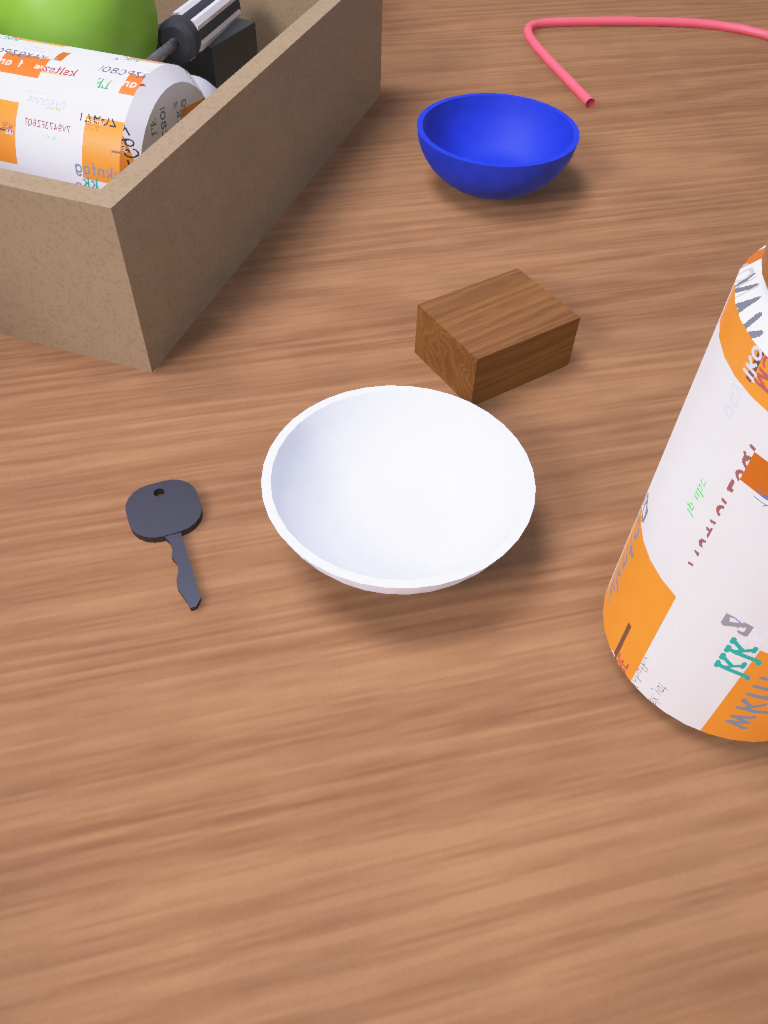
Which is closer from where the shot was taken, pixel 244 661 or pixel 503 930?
pixel 503 930

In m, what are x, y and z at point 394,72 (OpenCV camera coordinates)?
(0.007, -0.303, 0.551)

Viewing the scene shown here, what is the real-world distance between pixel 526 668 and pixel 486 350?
0.130m

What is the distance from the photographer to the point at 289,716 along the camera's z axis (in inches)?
9.50

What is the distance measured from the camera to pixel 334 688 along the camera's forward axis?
248mm

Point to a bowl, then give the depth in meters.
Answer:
[398, 488], 0.297 meters

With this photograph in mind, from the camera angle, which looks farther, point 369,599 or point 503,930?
point 369,599

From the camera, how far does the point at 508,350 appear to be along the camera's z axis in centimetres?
32.1

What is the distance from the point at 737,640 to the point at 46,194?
0.893ft

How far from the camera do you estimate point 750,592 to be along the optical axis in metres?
0.189

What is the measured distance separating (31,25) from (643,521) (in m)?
0.376

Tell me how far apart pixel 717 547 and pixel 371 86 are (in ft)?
1.412

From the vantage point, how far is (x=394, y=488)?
297 millimetres

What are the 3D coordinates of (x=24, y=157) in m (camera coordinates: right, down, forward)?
(-0.155, -0.153, 0.344)

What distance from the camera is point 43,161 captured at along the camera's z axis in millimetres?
343

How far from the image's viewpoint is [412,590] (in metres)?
0.242

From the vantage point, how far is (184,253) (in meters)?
0.341

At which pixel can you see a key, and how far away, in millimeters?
[169, 525], 284 millimeters

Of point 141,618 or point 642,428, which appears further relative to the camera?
point 642,428
